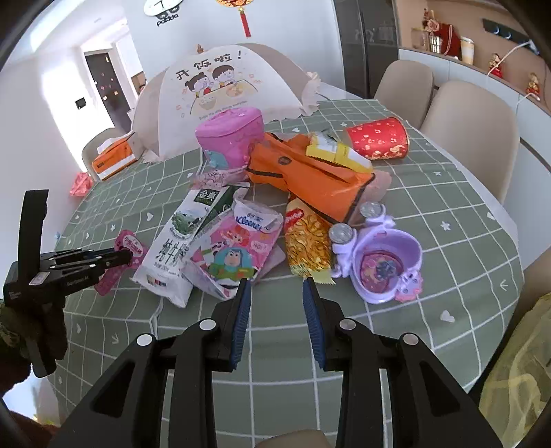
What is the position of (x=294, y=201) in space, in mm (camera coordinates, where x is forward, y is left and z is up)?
(217, -19, 31)

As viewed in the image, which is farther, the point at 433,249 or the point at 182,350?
the point at 433,249

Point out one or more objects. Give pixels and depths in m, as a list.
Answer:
- noodle packet (306,245): 0.174 m

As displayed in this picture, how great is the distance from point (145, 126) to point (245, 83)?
1.398ft

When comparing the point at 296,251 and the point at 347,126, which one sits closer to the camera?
the point at 296,251

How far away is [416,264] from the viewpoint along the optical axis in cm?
13.6

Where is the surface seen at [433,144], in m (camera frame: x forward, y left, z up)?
(0.302, -0.305, 0.169)

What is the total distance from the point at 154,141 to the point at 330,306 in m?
0.718

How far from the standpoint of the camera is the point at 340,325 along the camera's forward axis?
76 millimetres

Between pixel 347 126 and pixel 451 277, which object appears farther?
pixel 347 126

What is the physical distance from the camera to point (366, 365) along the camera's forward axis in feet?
0.176

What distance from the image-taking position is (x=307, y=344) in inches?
5.97

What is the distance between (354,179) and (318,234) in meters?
0.059

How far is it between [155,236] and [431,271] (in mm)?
338

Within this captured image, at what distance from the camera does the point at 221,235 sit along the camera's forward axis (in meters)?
0.210

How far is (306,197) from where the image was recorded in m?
0.188

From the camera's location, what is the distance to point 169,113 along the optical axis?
0.407 meters

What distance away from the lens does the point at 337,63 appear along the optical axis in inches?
59.50
